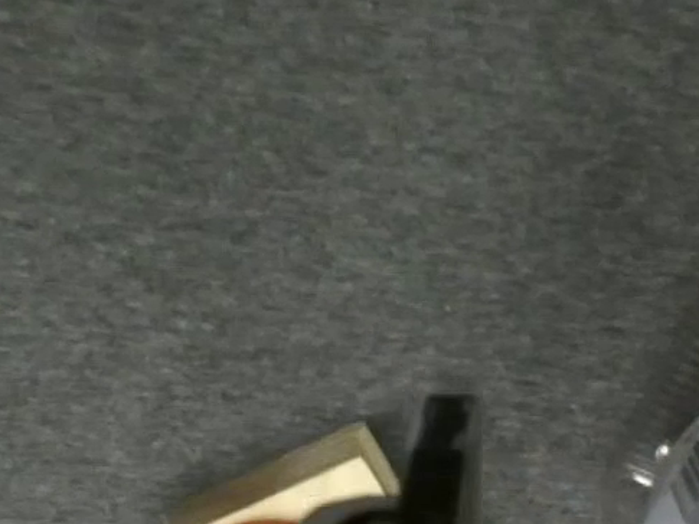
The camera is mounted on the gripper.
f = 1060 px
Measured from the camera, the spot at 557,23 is 212 mm away.
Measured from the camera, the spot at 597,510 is 248 mm away.
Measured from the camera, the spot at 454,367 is 238 mm away.
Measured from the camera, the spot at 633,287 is 228 mm away.
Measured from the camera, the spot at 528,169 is 221 mm away.
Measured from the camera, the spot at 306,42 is 217 mm away.
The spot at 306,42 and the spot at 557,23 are 50 mm apart.
